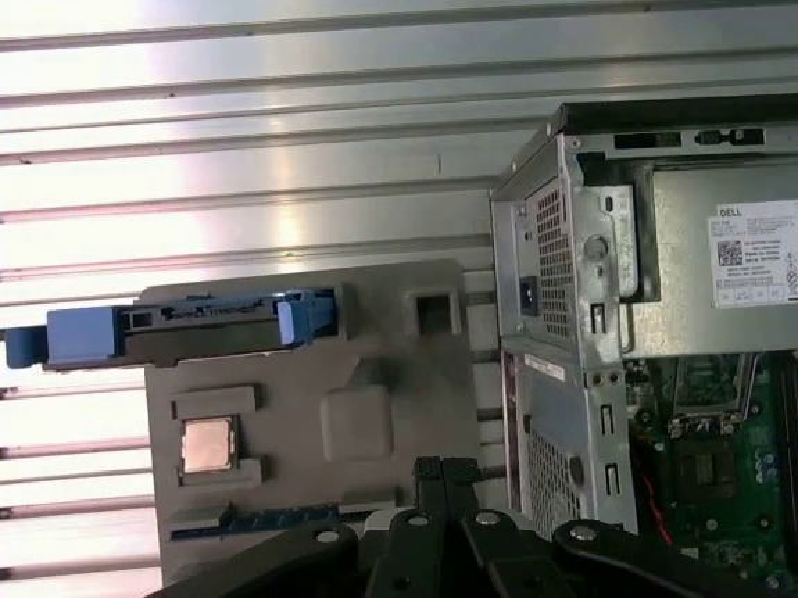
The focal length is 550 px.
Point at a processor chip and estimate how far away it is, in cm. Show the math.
Pixel: (208, 439)
Edge pixels: (206, 419), (210, 471)
Apparent span = sqrt((210 - 206)^2 + (471 - 419)^2) = 52 px
Real span ≈ 3.2 cm
Depth = focal length * real span / apparent span = 550 * 3.2 / 52 = 33.8 cm
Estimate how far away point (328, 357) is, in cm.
36.8
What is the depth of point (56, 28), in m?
0.382
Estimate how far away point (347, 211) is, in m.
0.380
